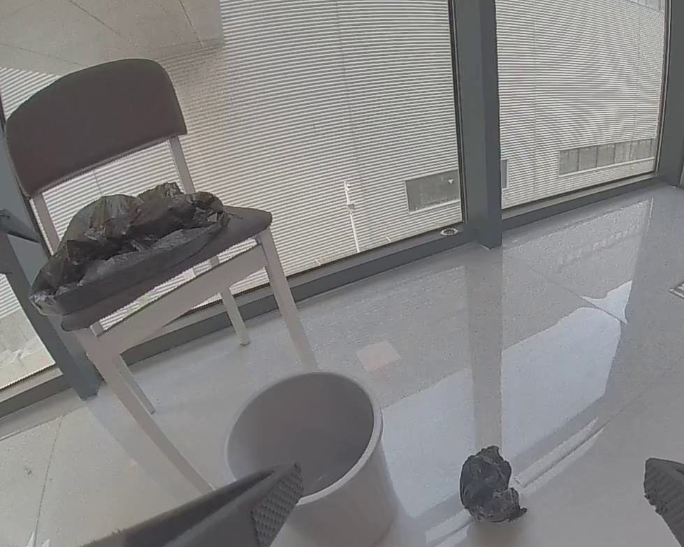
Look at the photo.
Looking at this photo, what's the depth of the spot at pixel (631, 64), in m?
1.28 m
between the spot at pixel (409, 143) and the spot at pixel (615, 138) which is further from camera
the spot at pixel (615, 138)
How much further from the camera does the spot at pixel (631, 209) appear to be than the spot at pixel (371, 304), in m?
0.21 m
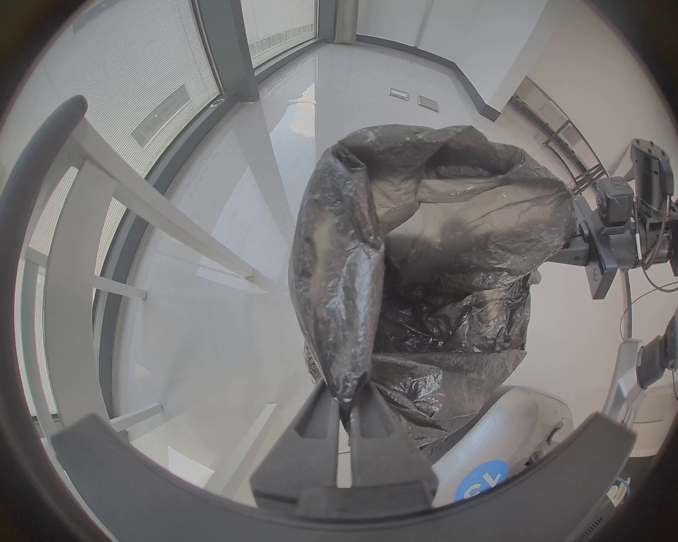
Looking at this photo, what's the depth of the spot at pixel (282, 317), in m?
0.40 m
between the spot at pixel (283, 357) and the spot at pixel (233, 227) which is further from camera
the spot at pixel (233, 227)
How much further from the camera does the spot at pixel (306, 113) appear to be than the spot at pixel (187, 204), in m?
0.14 m
